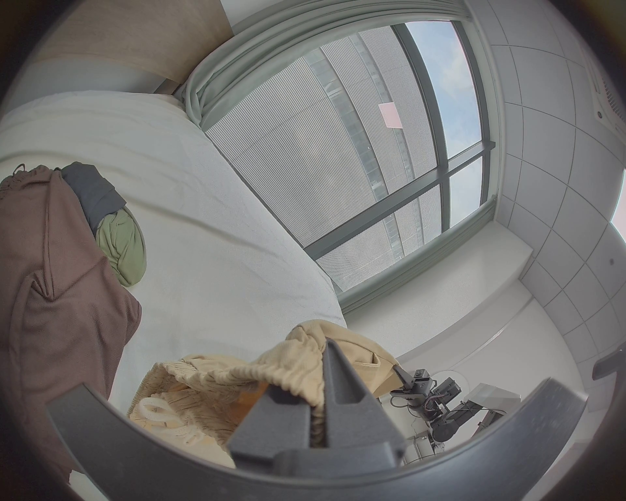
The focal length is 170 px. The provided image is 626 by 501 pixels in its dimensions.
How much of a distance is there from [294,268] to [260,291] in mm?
451

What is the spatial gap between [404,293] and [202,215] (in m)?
2.215

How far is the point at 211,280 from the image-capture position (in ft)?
1.279

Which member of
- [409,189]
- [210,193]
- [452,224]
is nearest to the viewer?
[210,193]

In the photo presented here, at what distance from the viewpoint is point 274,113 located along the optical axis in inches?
34.79

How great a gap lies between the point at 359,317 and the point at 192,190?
2157mm

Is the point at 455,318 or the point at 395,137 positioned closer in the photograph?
the point at 395,137

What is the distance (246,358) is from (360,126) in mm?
1451

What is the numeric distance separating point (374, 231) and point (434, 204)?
0.800 m

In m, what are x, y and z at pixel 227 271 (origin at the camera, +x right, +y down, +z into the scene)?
(-0.249, 0.062, 0.461)

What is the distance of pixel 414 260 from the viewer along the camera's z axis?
1776mm

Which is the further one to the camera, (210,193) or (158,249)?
(210,193)

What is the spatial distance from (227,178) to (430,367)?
2.964m

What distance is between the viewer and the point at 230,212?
658 millimetres

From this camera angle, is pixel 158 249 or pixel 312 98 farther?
pixel 312 98

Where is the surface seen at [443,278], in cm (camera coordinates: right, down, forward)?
(164.3, 35.6, 179.2)

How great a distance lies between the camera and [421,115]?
3.390 ft

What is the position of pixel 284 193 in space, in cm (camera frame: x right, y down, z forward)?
(-21.8, -44.1, 125.9)

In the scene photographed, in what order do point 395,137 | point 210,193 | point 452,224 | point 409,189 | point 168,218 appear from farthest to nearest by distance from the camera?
point 452,224
point 409,189
point 395,137
point 210,193
point 168,218

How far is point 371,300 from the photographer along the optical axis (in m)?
2.011

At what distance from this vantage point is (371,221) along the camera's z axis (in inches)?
56.85

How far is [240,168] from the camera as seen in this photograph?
1.053m

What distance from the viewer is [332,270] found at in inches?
68.40
